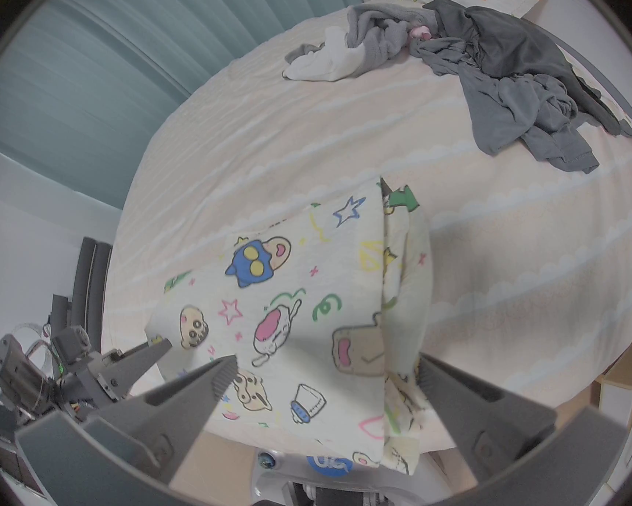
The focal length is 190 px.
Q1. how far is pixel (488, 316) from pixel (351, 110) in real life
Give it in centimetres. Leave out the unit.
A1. 29.3

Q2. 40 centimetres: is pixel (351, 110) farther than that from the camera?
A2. No.

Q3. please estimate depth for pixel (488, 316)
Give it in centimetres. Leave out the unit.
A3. 11.5

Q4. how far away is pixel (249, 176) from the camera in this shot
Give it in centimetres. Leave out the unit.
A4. 26.9

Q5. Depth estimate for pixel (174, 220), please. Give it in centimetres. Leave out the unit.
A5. 35.0

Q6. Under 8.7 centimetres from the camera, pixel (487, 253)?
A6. No.

